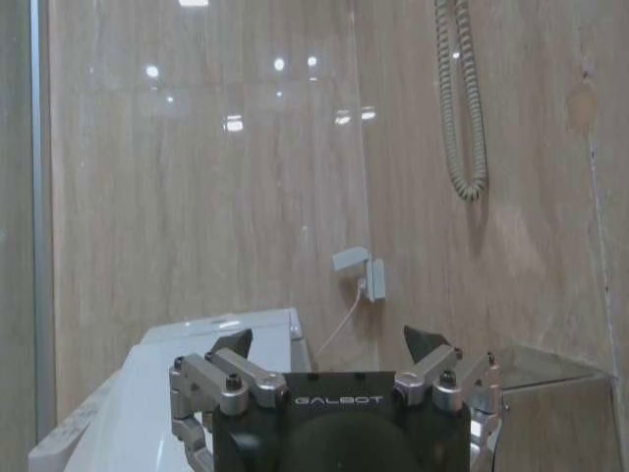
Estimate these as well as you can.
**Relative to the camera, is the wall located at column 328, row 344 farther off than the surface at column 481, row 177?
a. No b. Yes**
b

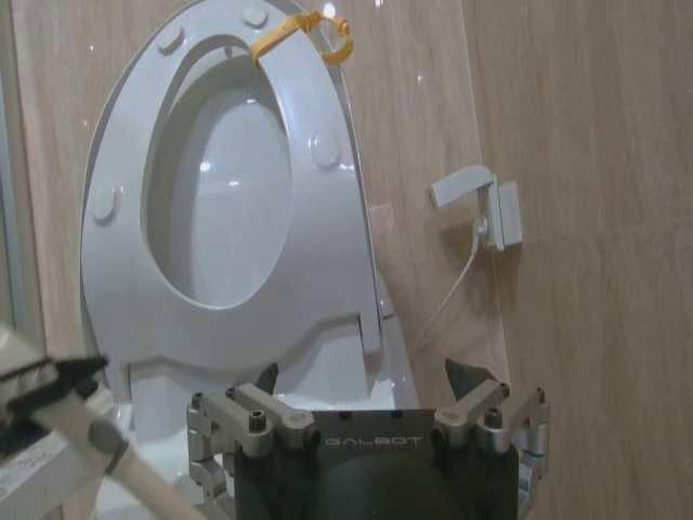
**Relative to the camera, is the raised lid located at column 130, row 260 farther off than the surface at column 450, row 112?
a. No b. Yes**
a

